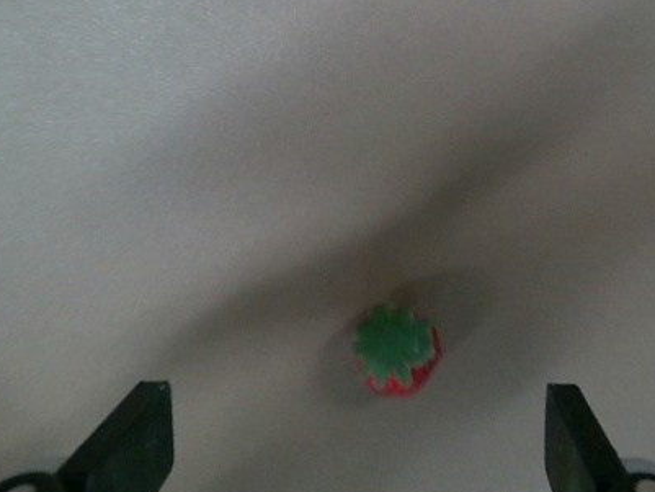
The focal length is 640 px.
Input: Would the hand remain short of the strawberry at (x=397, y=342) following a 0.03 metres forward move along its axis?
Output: yes
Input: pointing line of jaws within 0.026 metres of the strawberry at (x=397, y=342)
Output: yes
